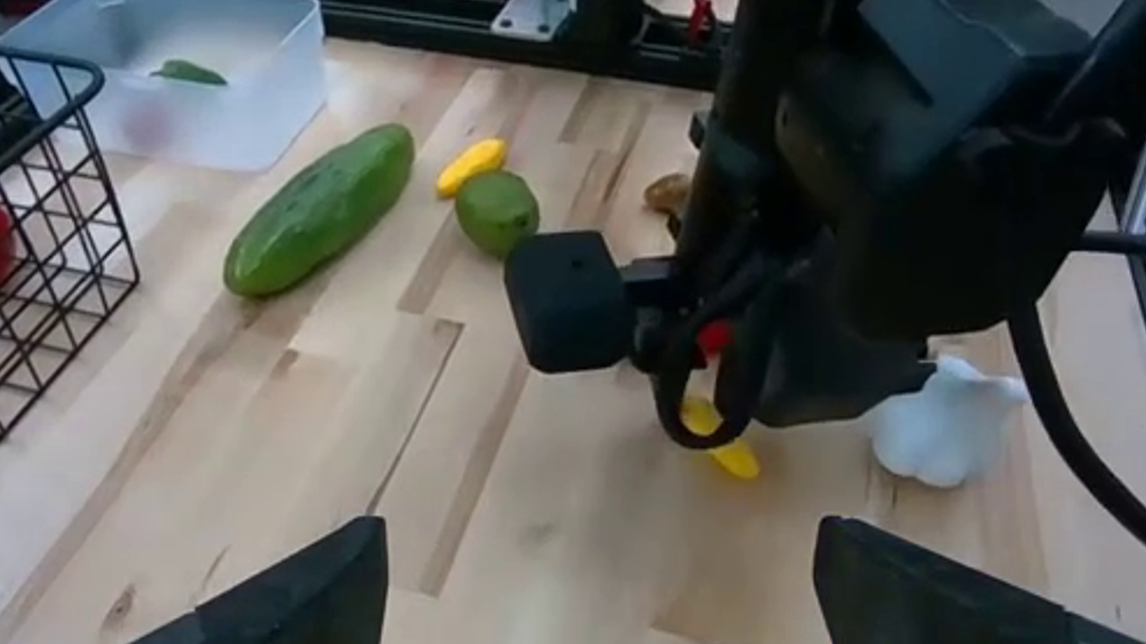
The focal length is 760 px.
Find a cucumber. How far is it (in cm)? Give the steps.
Location: (331, 203)
Edge pixels: (293, 176), (346, 247)
Span in pixels = √((346 − 293)² + (247 − 176)²) = 89 px
Real span ≈ 5.1 cm
Depth = focal length × real span ÷ span in pixels = 760 × 5.1 ÷ 89 = 43.6 cm
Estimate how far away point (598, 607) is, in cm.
31.7
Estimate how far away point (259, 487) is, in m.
0.354
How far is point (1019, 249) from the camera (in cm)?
17.9
